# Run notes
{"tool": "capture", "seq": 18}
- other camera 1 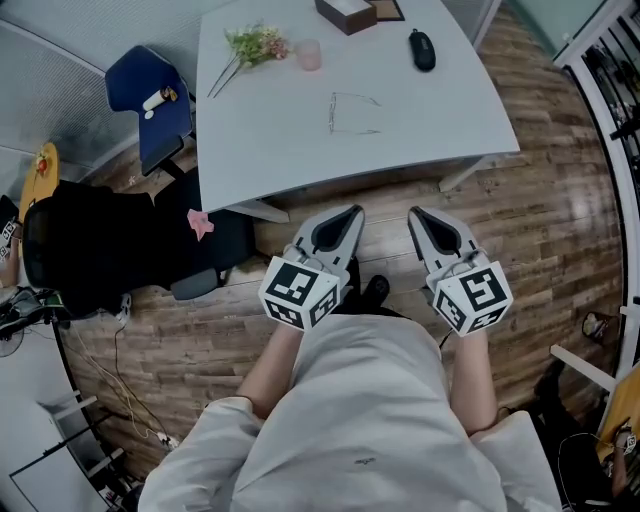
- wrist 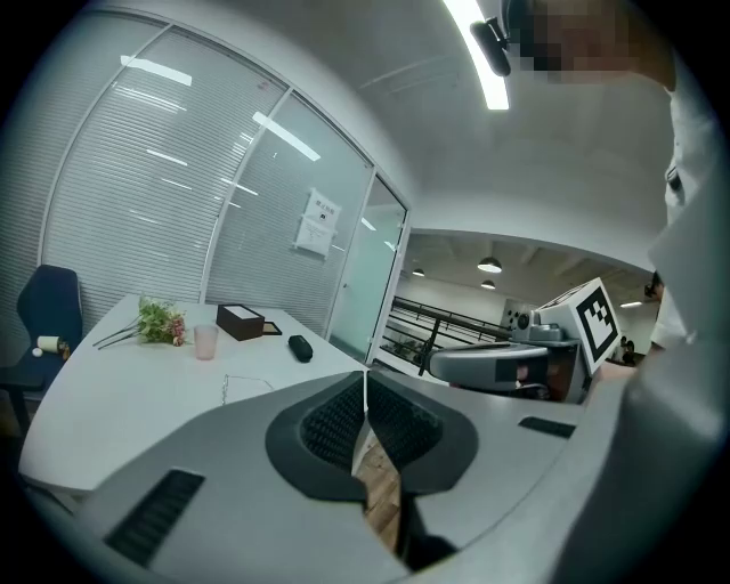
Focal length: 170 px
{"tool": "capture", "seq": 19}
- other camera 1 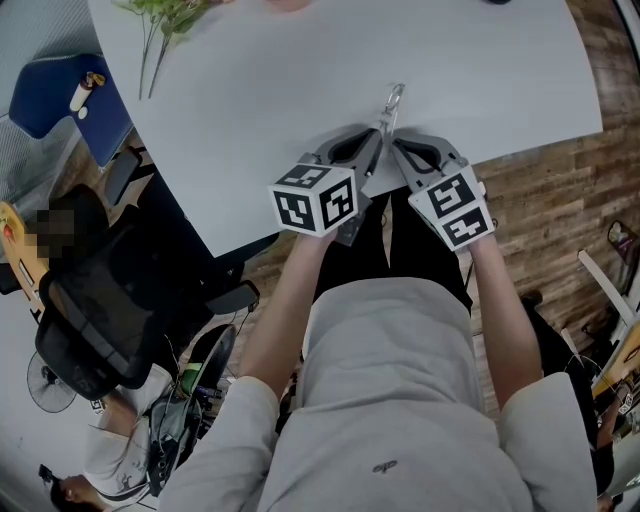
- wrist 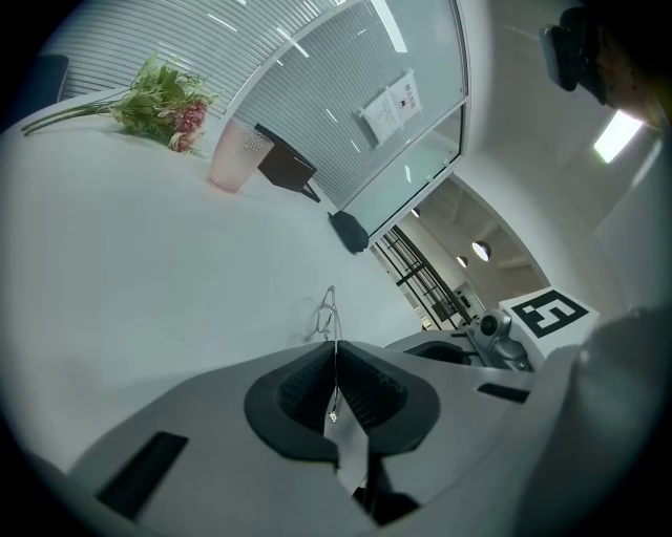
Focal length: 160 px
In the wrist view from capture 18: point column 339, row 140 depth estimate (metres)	1.3
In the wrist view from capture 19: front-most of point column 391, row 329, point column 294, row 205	point column 391, row 329
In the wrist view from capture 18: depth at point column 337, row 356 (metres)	0.7
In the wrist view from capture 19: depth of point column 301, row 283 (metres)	0.2
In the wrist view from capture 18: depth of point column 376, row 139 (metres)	1.6
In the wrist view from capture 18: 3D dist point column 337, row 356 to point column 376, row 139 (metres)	2.2
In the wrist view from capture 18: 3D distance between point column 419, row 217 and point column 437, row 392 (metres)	2.7
